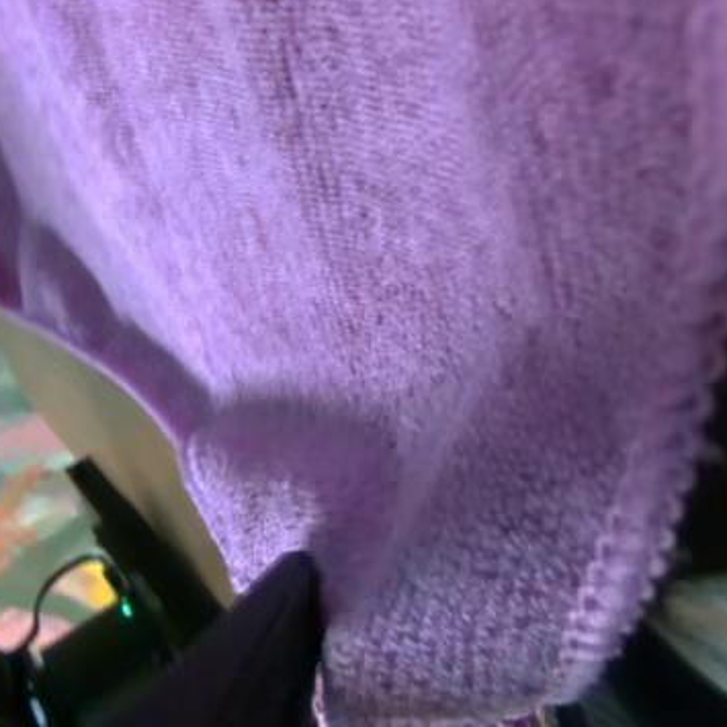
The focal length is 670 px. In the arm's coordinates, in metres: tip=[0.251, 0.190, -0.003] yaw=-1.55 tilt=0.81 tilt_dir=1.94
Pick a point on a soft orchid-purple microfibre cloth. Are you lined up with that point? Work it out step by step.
Soft orchid-purple microfibre cloth: at (369, 211)
Where the gripper would land if it went straight down: (492, 536)
Offset right in the image ≈ -0.022 m
Offset up in the image ≈ 0.048 m
Image right, in the arm's axes = (cos(yaw), sin(yaw)) = (cos(-1.55), sin(-1.55)) = (0.021, -1.000)
Image up, in the arm's axes = (-sin(yaw), cos(yaw)) = (1.000, 0.021)
Move = offset right · image right + offset up · image up = -0.022 · (0.021, -1.000) + 0.048 · (1.000, 0.021) = (0.048, 0.023) m
New position = tip + move = (0.251, 0.190) + (0.048, 0.023) = (0.299, 0.213) m
Length of the move = √(0.048² + 0.023²) = 0.053 m
Lined up (within 0.02 m)? 0.053 ≥ 0.02, so no
